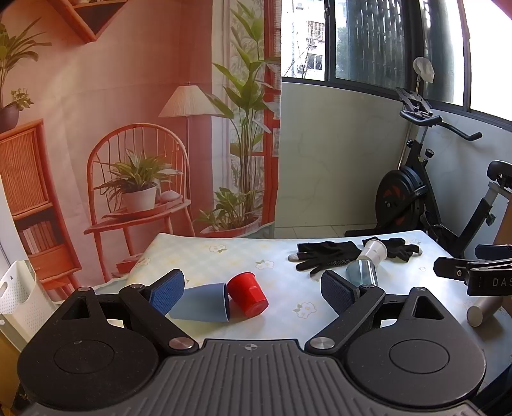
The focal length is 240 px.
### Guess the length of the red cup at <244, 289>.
roughly 8.4 cm

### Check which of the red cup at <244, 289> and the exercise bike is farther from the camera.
the exercise bike

